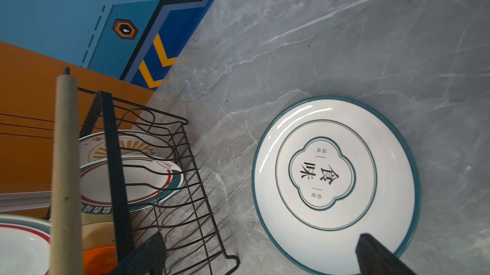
the white teal-rimmed plate near (336, 181) camera range - 214 mm.
the white teal-rimmed plate near (336, 181) left/right of gripper - Right.
